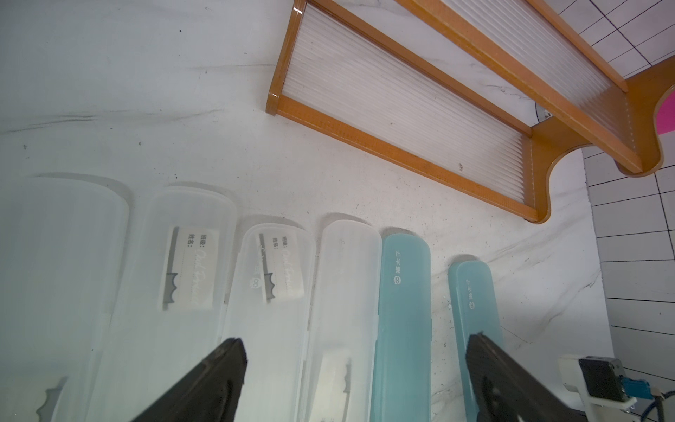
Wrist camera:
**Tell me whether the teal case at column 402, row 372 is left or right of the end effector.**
right

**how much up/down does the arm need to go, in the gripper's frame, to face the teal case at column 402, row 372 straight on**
down 193 millimetres

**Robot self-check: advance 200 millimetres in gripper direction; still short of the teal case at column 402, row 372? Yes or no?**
no

